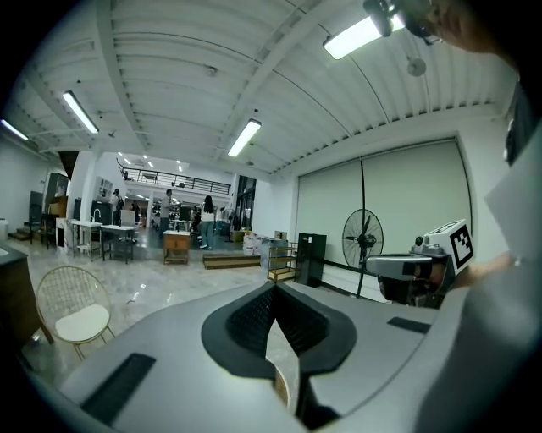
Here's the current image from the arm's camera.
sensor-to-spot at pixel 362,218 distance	141 centimetres.
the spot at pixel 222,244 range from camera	450 centimetres.
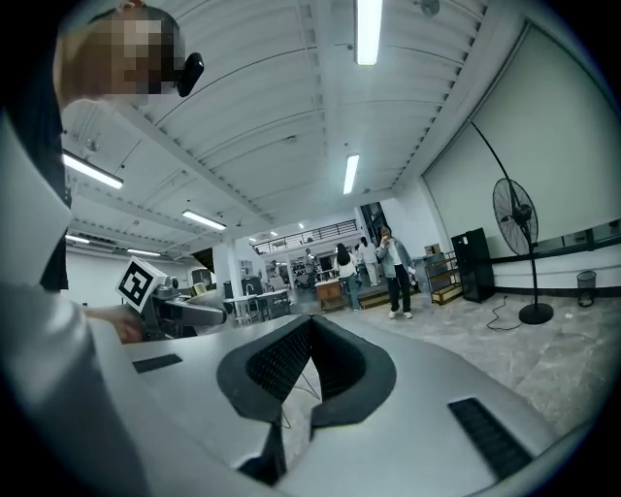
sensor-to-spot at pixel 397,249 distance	213 centimetres.
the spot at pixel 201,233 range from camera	370 centimetres.
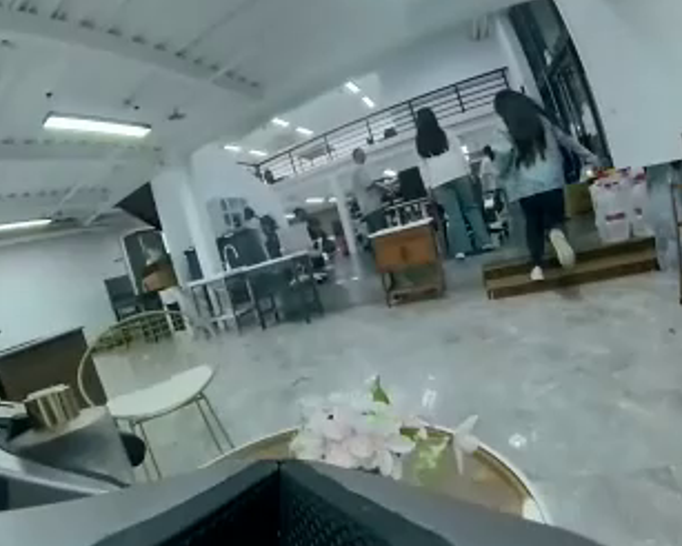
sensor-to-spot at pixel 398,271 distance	373 centimetres.
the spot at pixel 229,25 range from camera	251 centimetres.
